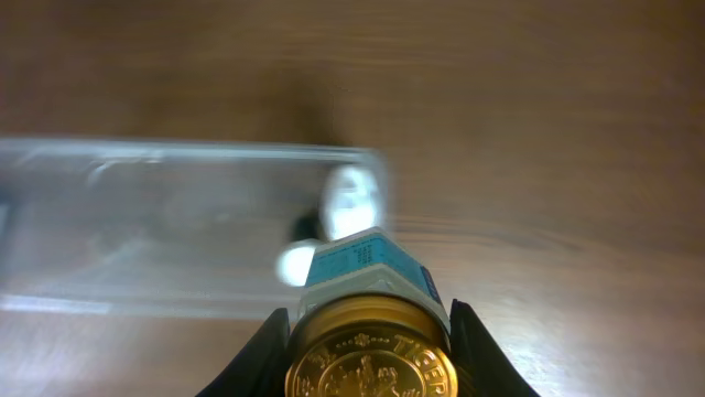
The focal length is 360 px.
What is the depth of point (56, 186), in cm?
37.4
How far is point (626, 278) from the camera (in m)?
0.369
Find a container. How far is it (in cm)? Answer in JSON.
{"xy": [148, 224], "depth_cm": 37.5}
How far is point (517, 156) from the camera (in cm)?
36.2
